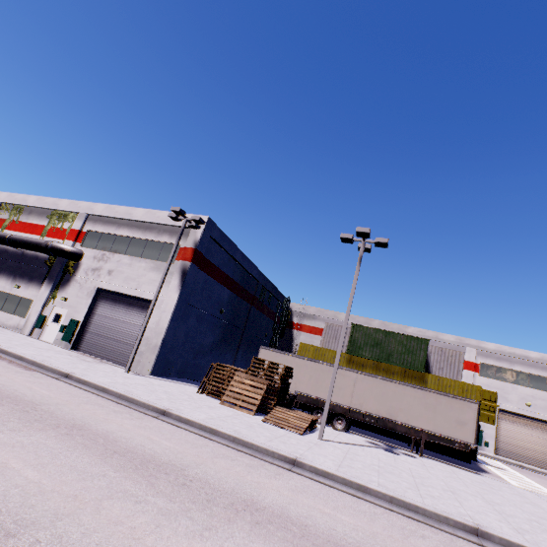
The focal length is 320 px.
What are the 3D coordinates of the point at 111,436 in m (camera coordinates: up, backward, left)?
(-4.21, -8.20, 4.14)

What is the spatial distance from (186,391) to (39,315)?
1448 centimetres

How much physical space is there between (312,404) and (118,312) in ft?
47.5

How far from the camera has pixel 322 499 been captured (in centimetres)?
763

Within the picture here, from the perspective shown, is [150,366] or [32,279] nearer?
[150,366]

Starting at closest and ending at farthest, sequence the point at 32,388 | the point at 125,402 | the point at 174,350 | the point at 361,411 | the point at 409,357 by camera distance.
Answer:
1. the point at 32,388
2. the point at 125,402
3. the point at 361,411
4. the point at 174,350
5. the point at 409,357

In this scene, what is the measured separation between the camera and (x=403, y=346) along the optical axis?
25570mm

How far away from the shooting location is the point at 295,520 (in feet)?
20.1

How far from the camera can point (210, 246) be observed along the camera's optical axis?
23.3m

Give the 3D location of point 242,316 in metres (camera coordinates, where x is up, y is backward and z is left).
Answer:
(-4.20, -29.96, 2.81)

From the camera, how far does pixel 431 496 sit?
9388mm

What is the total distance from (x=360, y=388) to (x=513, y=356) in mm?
21787

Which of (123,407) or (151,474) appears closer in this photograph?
(151,474)

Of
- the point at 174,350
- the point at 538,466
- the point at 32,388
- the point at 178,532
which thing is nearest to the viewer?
the point at 178,532

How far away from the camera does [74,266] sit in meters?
24.7

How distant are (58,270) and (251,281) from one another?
15.4 meters

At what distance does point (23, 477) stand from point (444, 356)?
28.9m

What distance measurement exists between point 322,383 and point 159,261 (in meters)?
14.4

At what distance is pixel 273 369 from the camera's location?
17.6 meters

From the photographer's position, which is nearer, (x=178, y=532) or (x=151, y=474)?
(x=178, y=532)

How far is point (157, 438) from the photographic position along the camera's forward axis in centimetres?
897

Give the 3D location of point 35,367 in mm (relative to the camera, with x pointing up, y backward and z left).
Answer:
(-4044, -13855, 10101)

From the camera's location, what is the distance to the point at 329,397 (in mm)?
14028
